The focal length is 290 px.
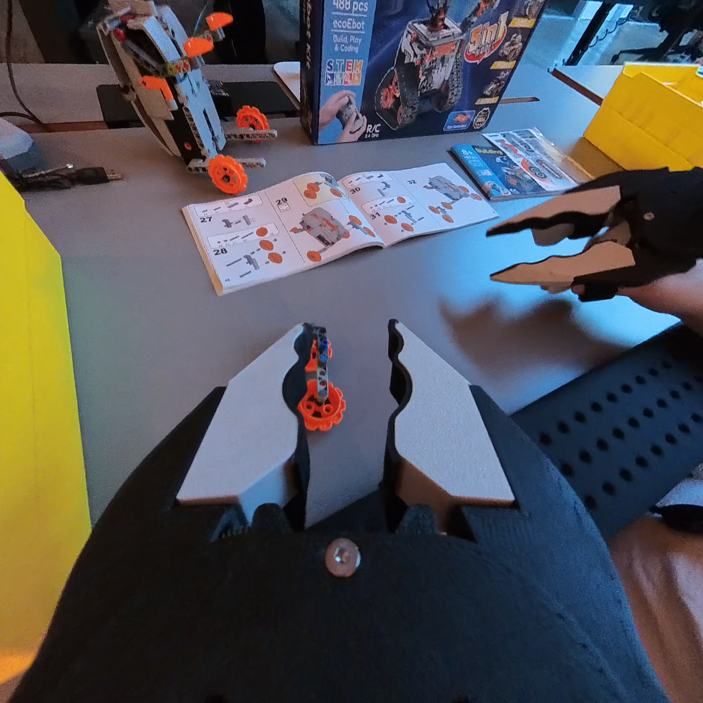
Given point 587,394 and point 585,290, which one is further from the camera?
point 585,290

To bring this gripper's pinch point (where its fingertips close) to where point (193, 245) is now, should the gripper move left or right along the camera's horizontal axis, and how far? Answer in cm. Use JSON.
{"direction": "left", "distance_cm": 15.5}

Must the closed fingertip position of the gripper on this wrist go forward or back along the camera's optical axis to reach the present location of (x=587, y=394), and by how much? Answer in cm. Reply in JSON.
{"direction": "forward", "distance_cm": 10.0}

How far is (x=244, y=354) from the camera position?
243 mm

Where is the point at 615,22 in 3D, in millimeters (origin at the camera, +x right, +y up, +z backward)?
(2984, 3717, -3336)

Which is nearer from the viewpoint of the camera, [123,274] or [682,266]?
[682,266]

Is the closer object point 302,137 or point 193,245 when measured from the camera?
point 193,245

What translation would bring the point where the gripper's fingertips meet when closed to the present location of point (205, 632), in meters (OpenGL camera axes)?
(-0.020, -0.055, 0.111)

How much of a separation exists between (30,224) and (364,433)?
29.8cm

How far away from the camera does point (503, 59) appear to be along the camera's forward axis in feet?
1.383

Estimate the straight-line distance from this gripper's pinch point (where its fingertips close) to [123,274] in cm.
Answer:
23.7

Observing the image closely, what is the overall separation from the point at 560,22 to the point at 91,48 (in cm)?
571.0

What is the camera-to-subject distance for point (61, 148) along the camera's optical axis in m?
0.331

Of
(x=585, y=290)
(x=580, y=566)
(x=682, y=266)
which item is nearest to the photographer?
(x=580, y=566)

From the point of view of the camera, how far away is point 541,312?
1.045 feet

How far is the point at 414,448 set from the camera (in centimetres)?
7.3

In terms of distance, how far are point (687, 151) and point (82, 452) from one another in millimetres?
809

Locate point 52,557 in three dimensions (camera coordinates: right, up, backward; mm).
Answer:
(-136, -93, -134)

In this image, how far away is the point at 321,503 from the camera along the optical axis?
0.654ft

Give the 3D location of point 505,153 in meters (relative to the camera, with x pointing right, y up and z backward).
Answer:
(0.250, 0.322, -0.479)

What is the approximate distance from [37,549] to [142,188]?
0.338m

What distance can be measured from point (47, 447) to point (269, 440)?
0.539ft

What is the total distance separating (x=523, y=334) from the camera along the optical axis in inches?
11.81

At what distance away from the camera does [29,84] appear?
0.379 metres

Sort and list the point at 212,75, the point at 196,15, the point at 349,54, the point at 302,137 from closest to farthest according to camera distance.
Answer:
1. the point at 349,54
2. the point at 302,137
3. the point at 212,75
4. the point at 196,15

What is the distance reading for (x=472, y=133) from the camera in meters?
0.503

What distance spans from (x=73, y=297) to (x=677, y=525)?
51.2 cm
